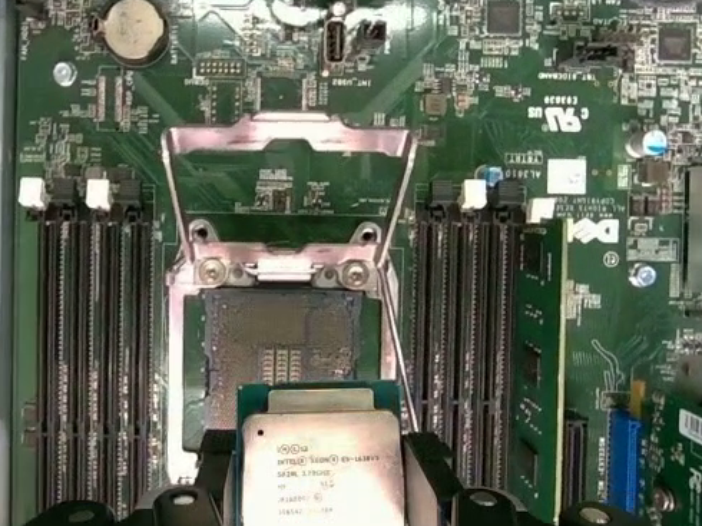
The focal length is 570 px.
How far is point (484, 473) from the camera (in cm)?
18.8
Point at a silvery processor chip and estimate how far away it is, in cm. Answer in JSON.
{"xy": [323, 490], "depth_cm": 13.6}
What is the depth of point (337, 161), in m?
0.19
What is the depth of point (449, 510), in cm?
10.8
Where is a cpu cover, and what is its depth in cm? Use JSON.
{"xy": [290, 126], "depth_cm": 13.1}
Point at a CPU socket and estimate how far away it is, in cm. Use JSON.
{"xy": [287, 340], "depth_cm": 18.6}
